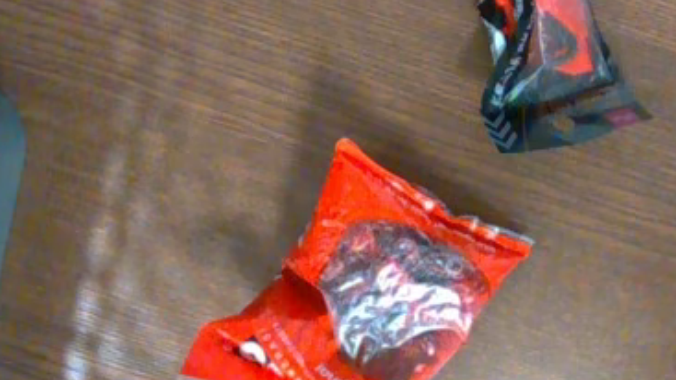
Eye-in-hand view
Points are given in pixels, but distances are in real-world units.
- point-to-point distance pixel (116, 78)–pixel (557, 190): 0.24 metres
- point-to-point distance pixel (205, 261)–pixel (522, 192): 0.17 metres
- point-to-point distance pixel (522, 6)–pixel (203, 56): 0.16 metres
- estimated depth of pixel (205, 261): 0.33 metres
- pixel (522, 6) depth estimate: 0.27 metres
